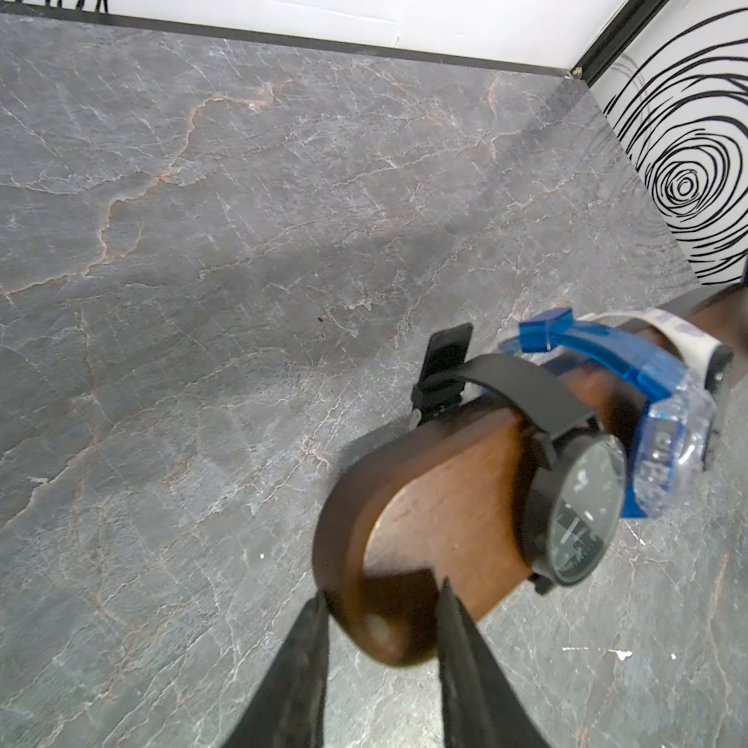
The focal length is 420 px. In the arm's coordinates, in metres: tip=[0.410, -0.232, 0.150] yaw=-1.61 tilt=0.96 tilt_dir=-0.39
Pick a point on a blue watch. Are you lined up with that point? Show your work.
Blue watch: pixel (677, 416)
Where the gripper would land, going straight down: (381, 614)
Offset right in the picture ≈ 0.079 m
Offset up in the picture ≈ 0.046 m
Picture right, in the arm's axes = (cos(yaw), sin(yaw)) = (cos(-1.61), sin(-1.61)) = (-0.039, -0.999)
Picture up, in the arm's axes = (-sin(yaw), cos(yaw)) = (0.999, -0.039)
Move = offset right × picture right + offset up × picture up = 0.079 × (-0.039, -0.999) + 0.046 × (0.999, -0.039) = (0.043, -0.081) m
Goal = tip + move = (0.410, -0.232) + (0.043, -0.081) = (0.453, -0.313) m
Length of the move = √(0.043² + (-0.081)²) = 0.092 m
Lined up (within 0.02 m)? 0.092 ≥ 0.02, so no
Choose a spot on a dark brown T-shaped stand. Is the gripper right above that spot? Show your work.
Dark brown T-shaped stand: pixel (419, 515)
Where the gripper would land, going straight down: (381, 614)
Offset right in the picture ≈ 0.002 m
Offset up in the picture ≈ 0.019 m
Picture right, in the arm's axes = (cos(yaw), sin(yaw)) = (cos(-1.61), sin(-1.61)) = (-0.039, -0.999)
Picture up, in the arm's axes = (-sin(yaw), cos(yaw)) = (0.999, -0.039)
Move = offset right × picture right + offset up × picture up = 0.002 × (-0.039, -0.999) + 0.019 × (0.999, -0.039) = (0.019, -0.003) m
Goal = tip + move = (0.410, -0.232) + (0.019, -0.003) = (0.429, -0.235) m
Length of the move = √(0.019² + (-0.003)²) = 0.019 m
Lined up (within 0.02 m)? 0.019 < 0.02, so yes
